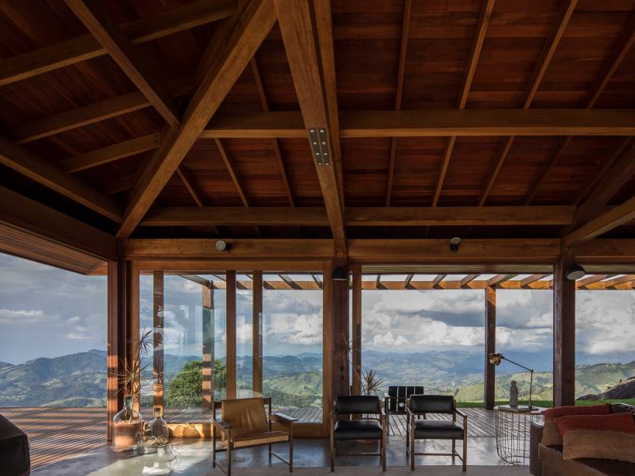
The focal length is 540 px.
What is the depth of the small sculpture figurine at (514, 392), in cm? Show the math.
Edges: (514, 380), (513, 408)
Real size: about 33.8 cm
Apparent size = sqrt((514 - 513)^2 + (408 - 380)^2) = 28 px
Distance = focal length * real size / apparent size = 540 * 33.8 / 28 = 651.9 cm
